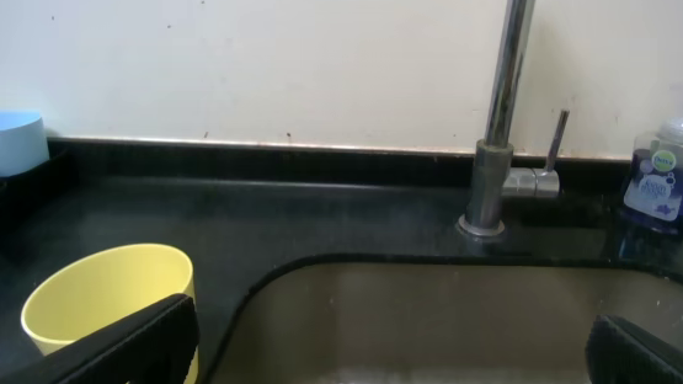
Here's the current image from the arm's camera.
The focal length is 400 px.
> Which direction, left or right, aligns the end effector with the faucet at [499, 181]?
Right
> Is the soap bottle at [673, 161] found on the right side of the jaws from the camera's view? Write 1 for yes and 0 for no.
1
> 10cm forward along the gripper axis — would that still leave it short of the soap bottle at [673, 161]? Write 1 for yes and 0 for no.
1
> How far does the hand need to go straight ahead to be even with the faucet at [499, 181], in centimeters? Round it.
Roughly 22cm
